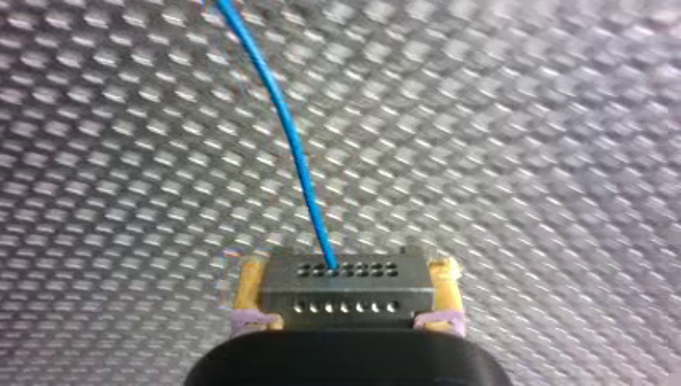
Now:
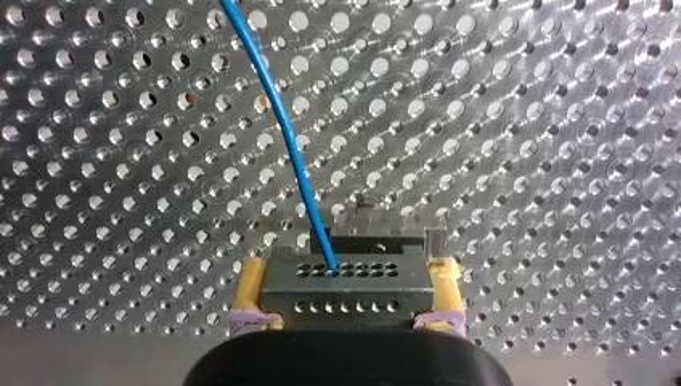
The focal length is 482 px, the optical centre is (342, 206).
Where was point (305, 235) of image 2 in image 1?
hidden
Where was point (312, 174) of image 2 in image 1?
hidden
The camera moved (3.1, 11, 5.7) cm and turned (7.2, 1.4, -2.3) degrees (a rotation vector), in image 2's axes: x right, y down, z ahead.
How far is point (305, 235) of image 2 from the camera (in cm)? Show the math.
In image 1: hidden, so can't triangulate
Depth ≈ 29.7 cm
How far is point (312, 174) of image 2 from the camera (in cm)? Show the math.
In image 1: hidden, so can't triangulate
Depth ≈ 27.9 cm
